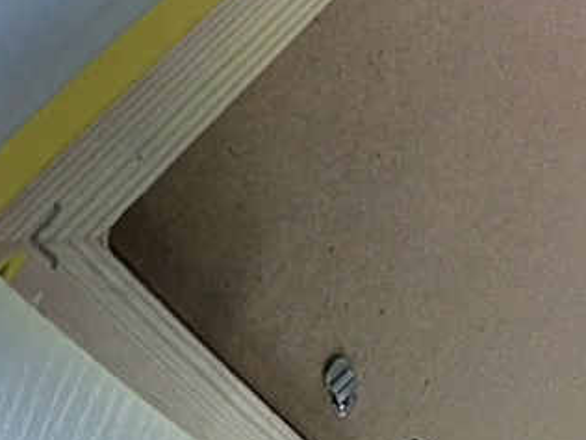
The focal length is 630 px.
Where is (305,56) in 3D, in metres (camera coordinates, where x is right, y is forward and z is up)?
(0.003, 0.129, 0.034)

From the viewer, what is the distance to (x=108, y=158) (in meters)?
0.104

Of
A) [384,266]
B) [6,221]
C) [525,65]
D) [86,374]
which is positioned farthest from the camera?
[525,65]

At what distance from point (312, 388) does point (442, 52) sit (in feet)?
0.308

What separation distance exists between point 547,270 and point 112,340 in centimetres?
18.5

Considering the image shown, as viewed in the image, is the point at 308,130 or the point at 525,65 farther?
the point at 525,65

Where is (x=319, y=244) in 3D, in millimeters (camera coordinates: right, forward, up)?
(6, 149, -6)

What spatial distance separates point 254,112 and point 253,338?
0.053m

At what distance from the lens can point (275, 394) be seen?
0.156 m

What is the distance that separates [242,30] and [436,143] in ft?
0.241

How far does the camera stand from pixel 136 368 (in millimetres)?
126

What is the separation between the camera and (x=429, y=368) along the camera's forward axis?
0.202 metres

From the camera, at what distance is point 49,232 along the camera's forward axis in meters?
0.101

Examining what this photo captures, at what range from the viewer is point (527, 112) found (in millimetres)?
197

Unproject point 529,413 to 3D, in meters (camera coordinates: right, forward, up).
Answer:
(0.115, 0.283, -0.092)

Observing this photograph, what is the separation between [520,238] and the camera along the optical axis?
217 millimetres

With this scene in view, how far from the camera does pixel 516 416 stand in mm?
272

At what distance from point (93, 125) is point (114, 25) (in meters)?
0.019

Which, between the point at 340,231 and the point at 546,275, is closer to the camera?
the point at 340,231

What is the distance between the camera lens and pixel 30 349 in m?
0.112

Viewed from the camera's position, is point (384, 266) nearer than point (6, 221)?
No

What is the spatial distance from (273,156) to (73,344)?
5.6cm

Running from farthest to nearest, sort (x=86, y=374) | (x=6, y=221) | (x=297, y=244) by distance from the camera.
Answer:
(x=297, y=244) → (x=86, y=374) → (x=6, y=221)
